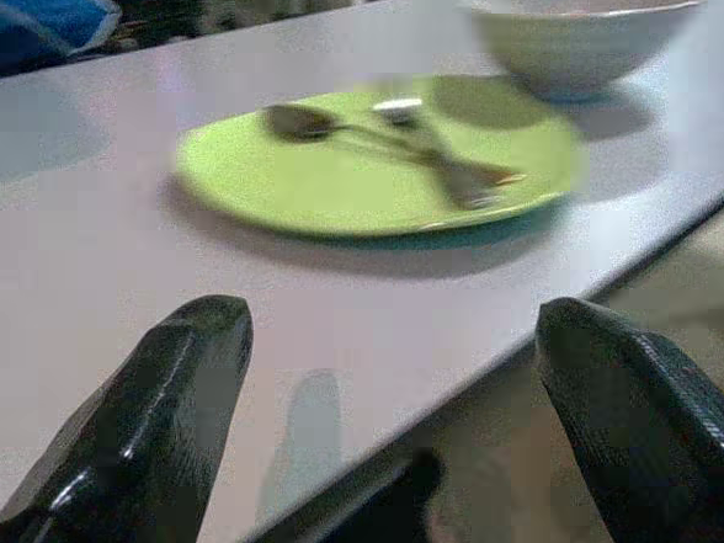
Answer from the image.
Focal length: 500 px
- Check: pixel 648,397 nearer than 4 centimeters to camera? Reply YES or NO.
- NO
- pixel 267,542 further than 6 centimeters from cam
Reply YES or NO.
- YES
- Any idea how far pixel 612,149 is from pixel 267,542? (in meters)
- 0.273 meters
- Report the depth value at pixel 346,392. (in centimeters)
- 15.6 centimeters
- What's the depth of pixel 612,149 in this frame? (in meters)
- 0.287 meters
